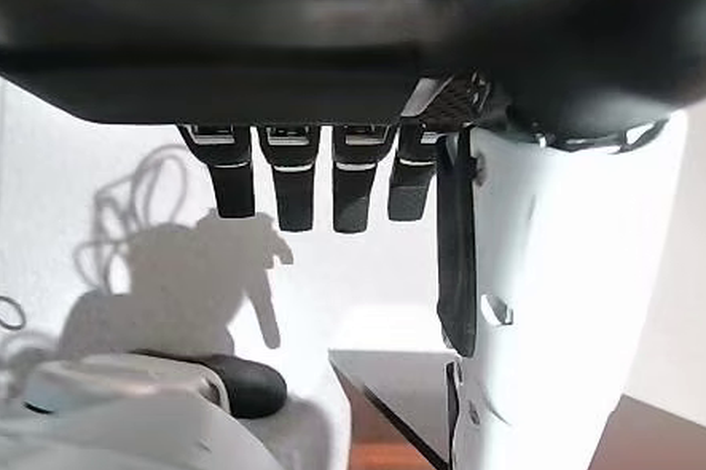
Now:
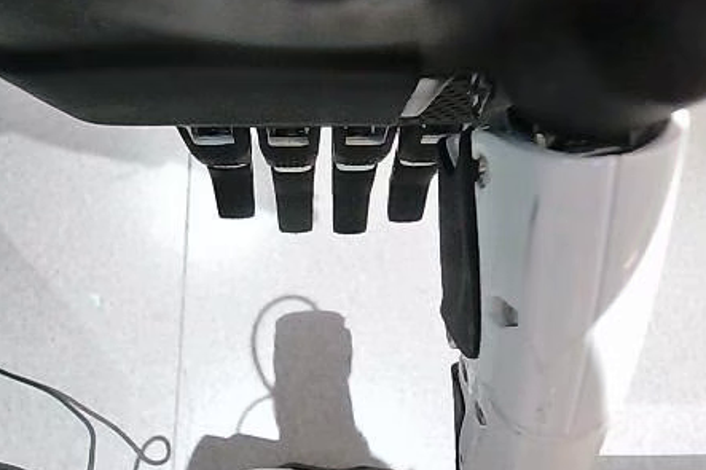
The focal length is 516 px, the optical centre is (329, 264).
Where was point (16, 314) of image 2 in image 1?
out of view
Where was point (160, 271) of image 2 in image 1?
out of view
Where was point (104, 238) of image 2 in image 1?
out of view
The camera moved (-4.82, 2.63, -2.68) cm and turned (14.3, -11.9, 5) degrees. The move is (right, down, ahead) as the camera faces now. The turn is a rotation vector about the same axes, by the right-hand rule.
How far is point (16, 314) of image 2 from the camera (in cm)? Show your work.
Same point in image 1: out of view, so can't triangulate
Estimated depth: about 61.6 cm
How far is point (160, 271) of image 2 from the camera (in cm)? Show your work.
Same point in image 1: out of view, so can't triangulate
Estimated depth: about 63.8 cm
